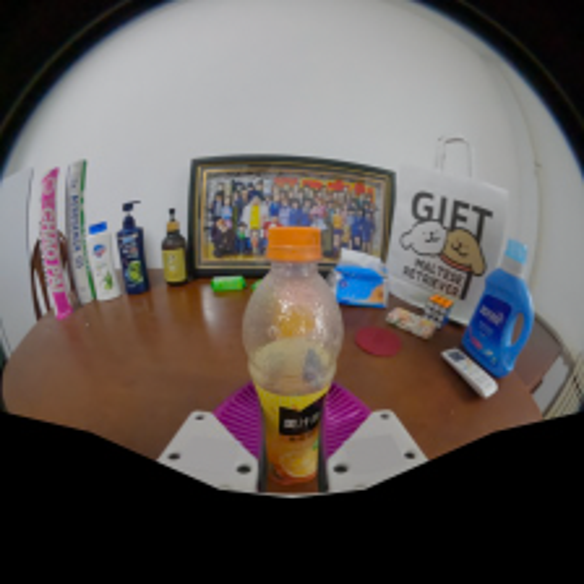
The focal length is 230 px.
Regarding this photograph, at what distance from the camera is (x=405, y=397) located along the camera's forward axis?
0.891 feet

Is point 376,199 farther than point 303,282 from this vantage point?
Yes

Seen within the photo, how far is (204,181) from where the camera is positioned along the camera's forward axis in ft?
1.86

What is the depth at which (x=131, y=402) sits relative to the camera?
0.22 meters

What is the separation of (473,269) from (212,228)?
688 mm

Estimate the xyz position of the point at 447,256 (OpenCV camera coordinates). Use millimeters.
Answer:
(363, -80, 444)

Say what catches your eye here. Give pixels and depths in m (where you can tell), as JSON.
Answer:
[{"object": "white remote", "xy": [470, 374], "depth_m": 0.259}, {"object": "wooden table", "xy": [131, 366], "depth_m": 0.282}, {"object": "blue packet", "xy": [361, 280], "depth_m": 0.522}, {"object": "blue bottle", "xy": [501, 319]}, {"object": "red coaster", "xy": [381, 337], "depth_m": 0.410}, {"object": "white gift bag", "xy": [449, 235], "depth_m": 0.428}]

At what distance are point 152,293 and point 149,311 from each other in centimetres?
10.7

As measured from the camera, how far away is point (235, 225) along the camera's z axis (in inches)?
24.10

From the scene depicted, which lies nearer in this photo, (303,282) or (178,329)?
(303,282)

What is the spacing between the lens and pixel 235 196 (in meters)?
0.59

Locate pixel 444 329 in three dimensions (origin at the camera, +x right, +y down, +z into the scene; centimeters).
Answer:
(34.8, 9.0, 43.5)

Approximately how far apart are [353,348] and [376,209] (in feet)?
1.54

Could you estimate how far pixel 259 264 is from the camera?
2.115ft

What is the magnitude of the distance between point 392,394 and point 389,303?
0.30m

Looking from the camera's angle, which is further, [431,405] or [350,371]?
[350,371]

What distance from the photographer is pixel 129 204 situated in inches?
16.74

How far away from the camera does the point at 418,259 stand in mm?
507
